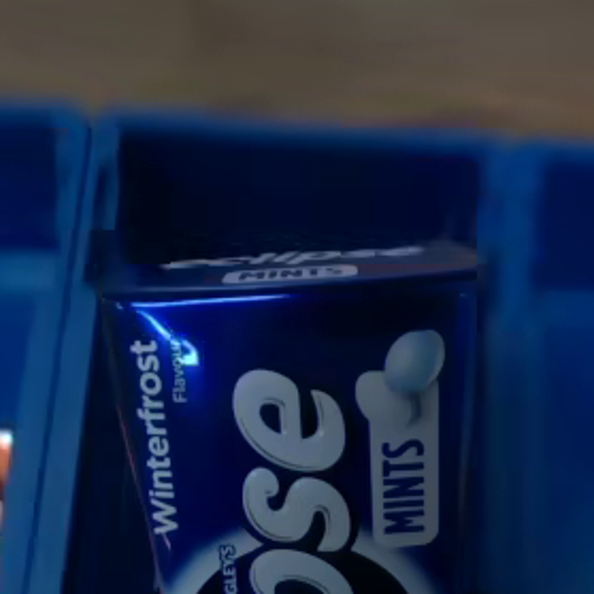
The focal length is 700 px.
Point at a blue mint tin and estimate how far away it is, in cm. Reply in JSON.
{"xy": [301, 420], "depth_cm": 6.6}
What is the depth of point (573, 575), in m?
0.228
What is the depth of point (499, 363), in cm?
16.8
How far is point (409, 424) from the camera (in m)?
0.065
